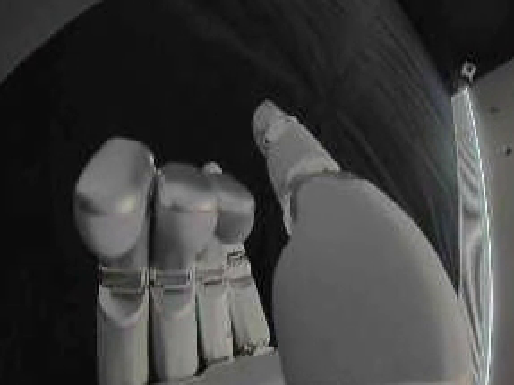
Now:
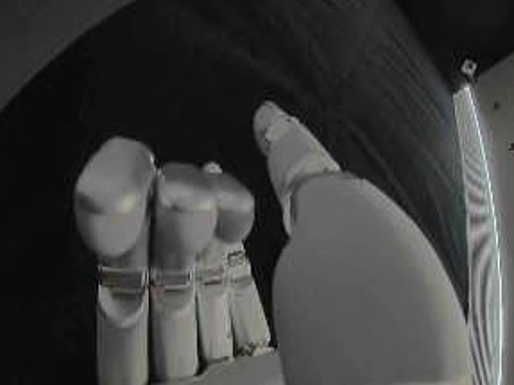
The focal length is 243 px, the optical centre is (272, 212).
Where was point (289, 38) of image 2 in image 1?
[285, 31]
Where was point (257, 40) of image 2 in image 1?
[253, 31]
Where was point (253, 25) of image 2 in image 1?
[249, 17]
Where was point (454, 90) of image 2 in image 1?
[452, 92]
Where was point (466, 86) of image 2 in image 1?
[465, 89]
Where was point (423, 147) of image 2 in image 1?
[418, 147]
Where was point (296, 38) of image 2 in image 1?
[293, 31]
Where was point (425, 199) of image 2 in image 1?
[419, 199]
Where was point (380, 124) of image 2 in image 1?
[375, 121]
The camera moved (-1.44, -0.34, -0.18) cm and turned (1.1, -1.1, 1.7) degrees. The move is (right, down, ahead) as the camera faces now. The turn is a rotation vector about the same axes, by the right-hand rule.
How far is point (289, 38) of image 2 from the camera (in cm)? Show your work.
In image 1: (285, 31)
Lens distortion: too large to triangulate
Depth by eye ≈ 89.1 cm
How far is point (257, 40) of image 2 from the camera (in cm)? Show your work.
In image 1: (253, 31)
Lens distortion: too large to triangulate
Depth by eye ≈ 79.1 cm
